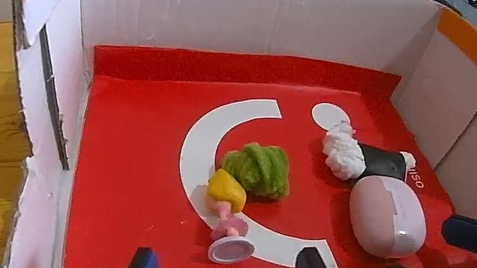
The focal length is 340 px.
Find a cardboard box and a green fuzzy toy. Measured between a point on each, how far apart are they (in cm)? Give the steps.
Cardboard box: pixel (470, 108), depth ≈ 20.6 cm
Green fuzzy toy: pixel (260, 168), depth ≈ 17.1 cm
Difference across the image ≈ 17.2 cm
Depth difference = 20.6 - 17.1 = 3.5 cm
Straight-line distance = √(difference across the image² + depth difference²) = √(17.2² + 3.5²) = 17.6 cm
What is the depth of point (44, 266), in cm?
12.7
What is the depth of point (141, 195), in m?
0.176
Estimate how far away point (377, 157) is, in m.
0.205
